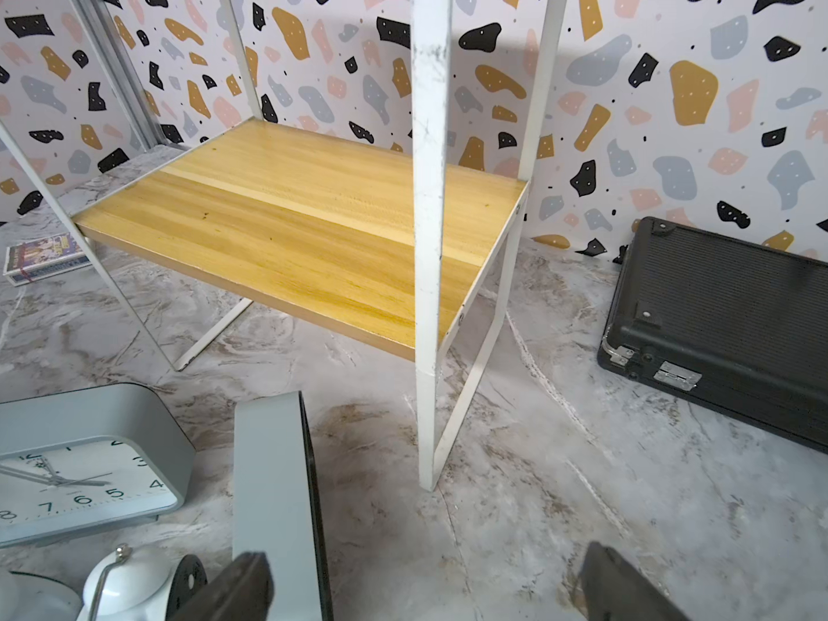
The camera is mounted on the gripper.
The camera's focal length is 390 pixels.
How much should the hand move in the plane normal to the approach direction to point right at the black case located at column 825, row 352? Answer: Right by 0.35m, down by 0.07m.
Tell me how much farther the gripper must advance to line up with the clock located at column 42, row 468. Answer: About 0.14m.
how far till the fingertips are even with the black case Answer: About 0.25m.
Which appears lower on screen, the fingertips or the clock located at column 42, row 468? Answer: The fingertips.
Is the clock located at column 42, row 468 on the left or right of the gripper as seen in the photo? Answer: Left.
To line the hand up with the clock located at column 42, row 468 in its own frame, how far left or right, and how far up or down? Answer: Left by 0.27m, down by 0.10m.
